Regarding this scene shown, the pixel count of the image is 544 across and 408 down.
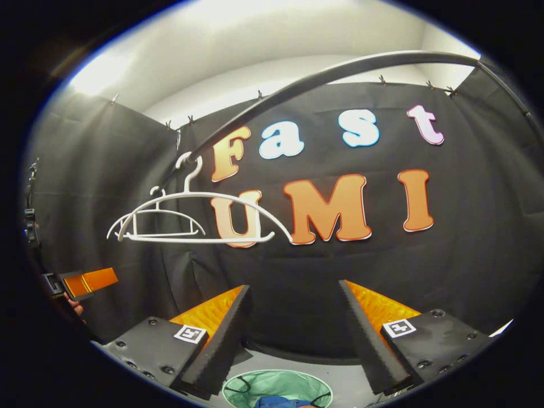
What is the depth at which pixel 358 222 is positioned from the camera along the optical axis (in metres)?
0.68

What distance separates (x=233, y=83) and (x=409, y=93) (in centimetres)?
191.4

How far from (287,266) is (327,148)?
64.6cm

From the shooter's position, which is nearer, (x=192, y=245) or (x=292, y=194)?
(x=292, y=194)

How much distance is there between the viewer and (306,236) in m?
0.75

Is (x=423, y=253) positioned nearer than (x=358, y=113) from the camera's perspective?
Yes

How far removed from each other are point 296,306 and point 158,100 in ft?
10.93

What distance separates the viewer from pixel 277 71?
158.3 cm

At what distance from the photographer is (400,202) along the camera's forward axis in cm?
61.9

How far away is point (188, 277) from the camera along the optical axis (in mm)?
937

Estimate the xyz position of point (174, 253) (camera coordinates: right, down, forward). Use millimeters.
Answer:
(-594, 324, 942)

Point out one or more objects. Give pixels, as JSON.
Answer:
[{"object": "green laundry hamper", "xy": [276, 385]}]

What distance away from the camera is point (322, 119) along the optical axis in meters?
0.81

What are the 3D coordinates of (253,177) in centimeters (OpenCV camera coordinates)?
(-9.3, -14.8, 89.4)

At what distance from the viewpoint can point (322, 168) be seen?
768mm

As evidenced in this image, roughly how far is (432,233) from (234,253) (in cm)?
95.4

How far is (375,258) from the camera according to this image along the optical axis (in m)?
0.63

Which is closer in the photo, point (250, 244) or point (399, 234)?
point (399, 234)
